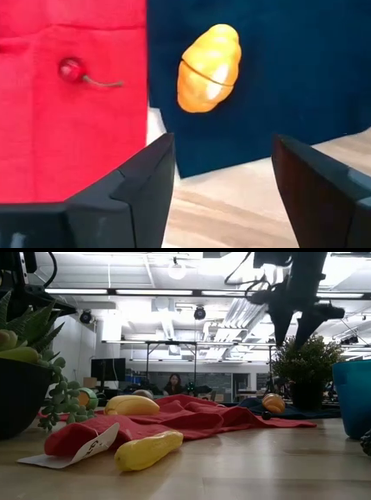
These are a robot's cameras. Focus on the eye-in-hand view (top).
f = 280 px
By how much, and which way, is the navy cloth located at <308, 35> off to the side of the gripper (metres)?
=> Right: 0.078 m
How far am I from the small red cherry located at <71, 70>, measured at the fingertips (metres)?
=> About 0.184 m
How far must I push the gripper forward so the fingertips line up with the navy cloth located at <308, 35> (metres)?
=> About 0.138 m
